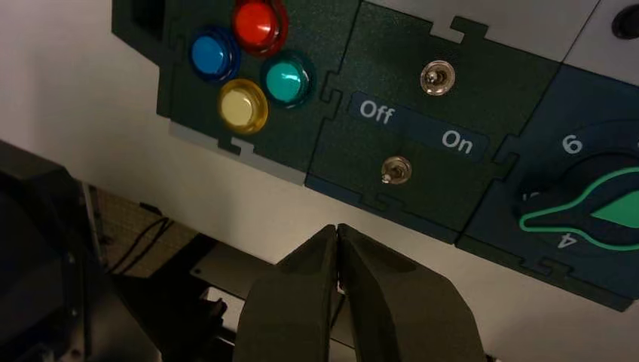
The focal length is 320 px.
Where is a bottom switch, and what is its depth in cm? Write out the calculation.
Pixel: (395, 169)
Endpoints: (381, 170), (411, 170)
Apparent size = 411 - 381 = 30 px
Real size: about 1.7 cm
Distance = focal length * real size / apparent size = 320 * 1.7 / 30 = 18.1 cm
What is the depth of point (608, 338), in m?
0.276
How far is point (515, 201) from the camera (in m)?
0.175
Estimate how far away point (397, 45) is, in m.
0.164
